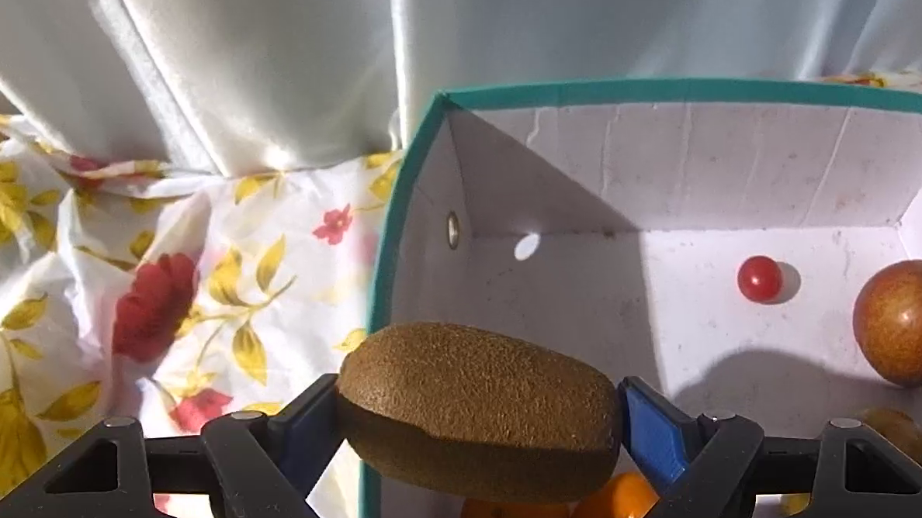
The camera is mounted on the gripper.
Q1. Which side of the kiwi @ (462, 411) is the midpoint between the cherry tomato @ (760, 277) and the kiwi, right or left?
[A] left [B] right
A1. B

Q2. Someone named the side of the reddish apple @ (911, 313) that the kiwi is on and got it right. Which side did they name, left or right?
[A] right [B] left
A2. B

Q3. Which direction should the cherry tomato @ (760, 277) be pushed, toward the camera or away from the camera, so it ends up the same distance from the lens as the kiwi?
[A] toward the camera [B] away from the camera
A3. A

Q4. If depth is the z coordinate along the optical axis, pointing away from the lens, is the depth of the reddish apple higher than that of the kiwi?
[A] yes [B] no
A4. A

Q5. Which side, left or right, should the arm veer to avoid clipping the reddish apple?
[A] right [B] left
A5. B

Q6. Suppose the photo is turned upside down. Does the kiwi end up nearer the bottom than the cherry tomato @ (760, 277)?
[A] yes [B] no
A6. B

